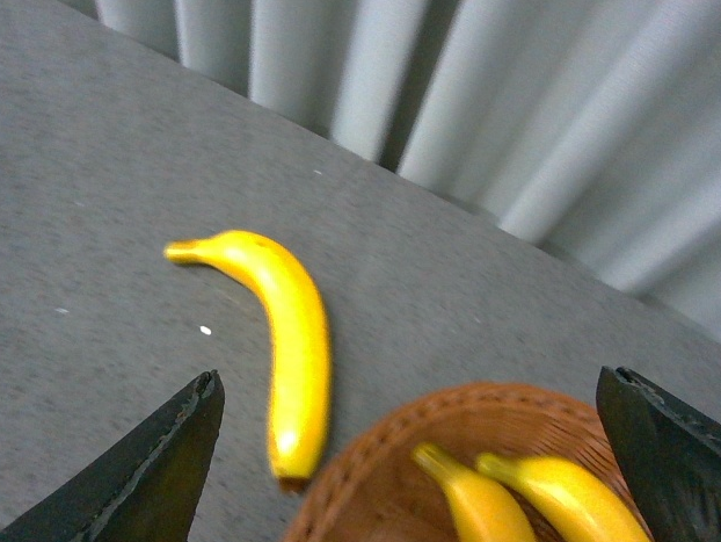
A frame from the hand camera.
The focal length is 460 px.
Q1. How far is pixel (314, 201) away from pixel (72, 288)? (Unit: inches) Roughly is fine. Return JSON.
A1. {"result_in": 8}

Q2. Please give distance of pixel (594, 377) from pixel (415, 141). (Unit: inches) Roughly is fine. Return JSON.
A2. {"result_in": 10}

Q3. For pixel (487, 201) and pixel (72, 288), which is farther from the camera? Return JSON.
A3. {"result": "pixel (487, 201)"}

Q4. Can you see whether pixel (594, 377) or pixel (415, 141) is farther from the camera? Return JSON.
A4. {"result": "pixel (415, 141)"}

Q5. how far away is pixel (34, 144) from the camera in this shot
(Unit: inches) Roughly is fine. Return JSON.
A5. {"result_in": 15}

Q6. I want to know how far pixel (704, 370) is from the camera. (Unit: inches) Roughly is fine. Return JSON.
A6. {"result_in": 16}

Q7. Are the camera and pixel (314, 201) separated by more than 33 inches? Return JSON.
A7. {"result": false}

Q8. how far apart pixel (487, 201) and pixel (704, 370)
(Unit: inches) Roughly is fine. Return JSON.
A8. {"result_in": 9}

